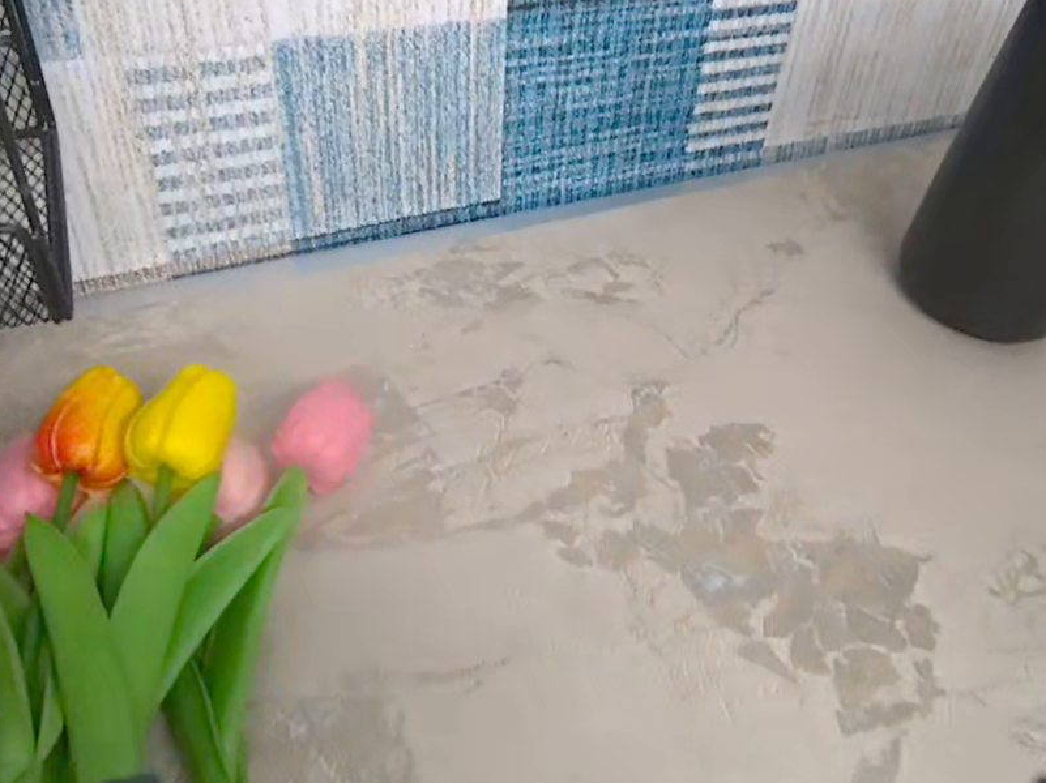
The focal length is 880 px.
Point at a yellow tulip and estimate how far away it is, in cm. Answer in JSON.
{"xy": [183, 427], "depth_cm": 31.3}
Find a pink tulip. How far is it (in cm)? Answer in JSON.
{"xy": [323, 437], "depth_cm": 35.8}
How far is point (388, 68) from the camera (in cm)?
48.4
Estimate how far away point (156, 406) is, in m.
0.316
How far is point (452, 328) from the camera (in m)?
0.460
